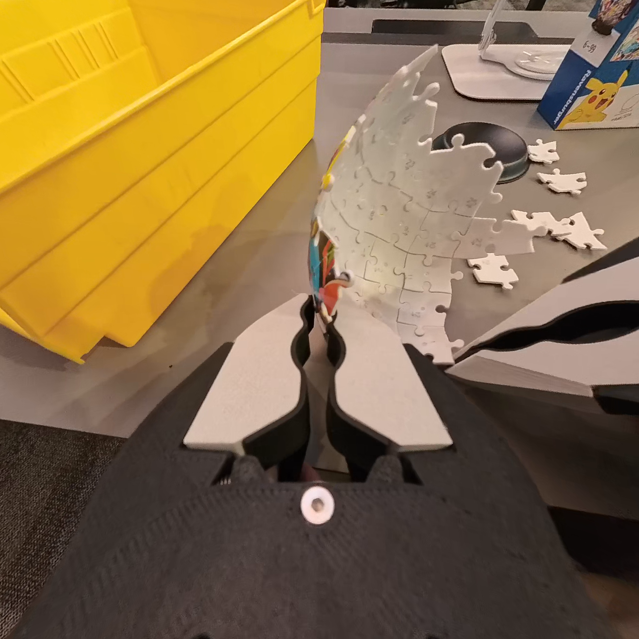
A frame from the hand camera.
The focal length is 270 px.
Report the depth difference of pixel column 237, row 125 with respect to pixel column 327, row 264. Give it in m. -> 0.077
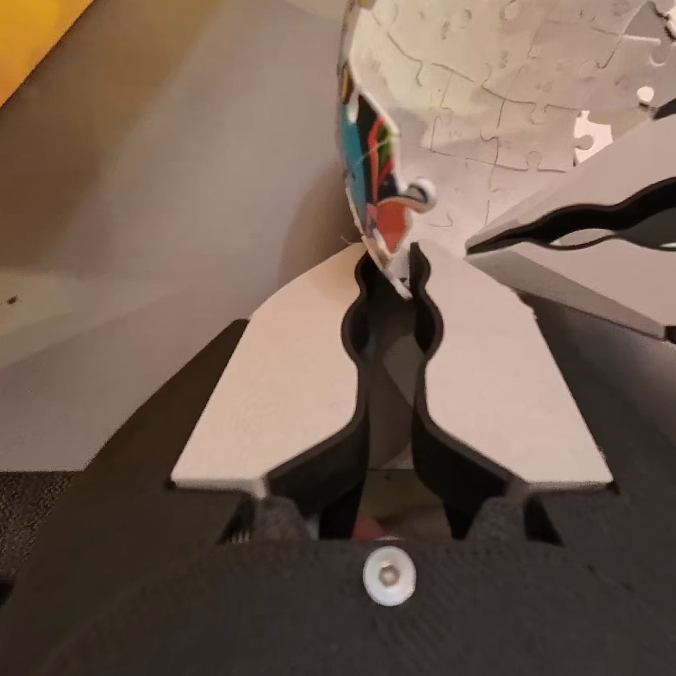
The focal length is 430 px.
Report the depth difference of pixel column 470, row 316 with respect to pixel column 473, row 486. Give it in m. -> 0.023
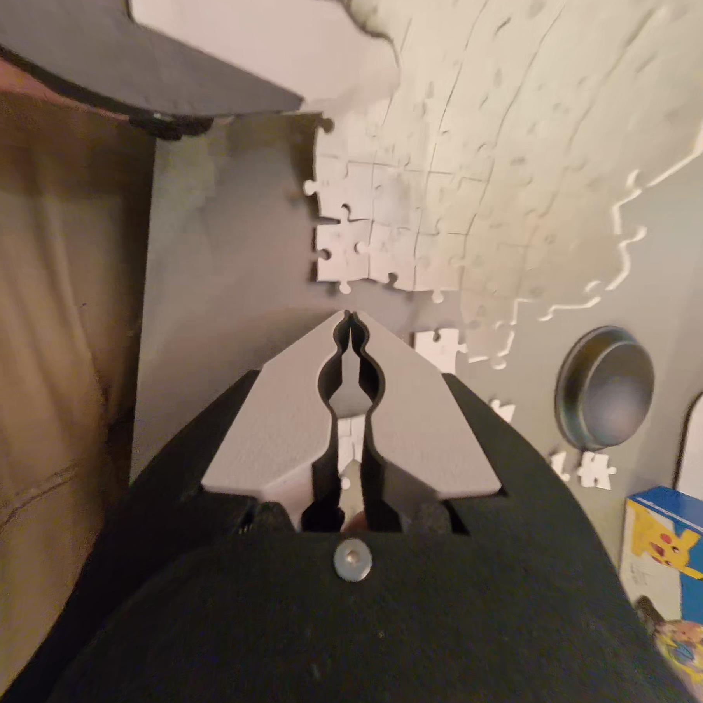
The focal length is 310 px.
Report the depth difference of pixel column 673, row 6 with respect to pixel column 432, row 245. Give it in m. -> -0.079
